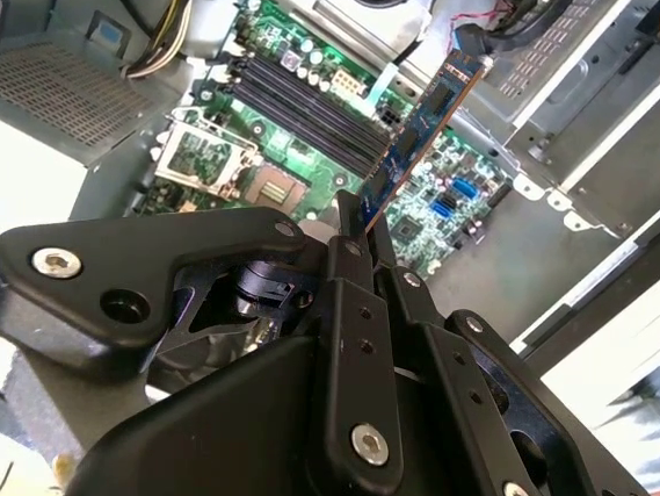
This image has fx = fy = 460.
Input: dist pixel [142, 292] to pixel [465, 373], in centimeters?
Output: 6.0cm
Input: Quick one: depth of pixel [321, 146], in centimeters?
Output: 34.7cm
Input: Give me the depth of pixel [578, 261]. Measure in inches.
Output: 10.8in
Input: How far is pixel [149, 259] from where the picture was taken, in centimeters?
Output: 8.1cm
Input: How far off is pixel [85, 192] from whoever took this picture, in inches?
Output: 9.1in
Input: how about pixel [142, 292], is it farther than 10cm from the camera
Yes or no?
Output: no
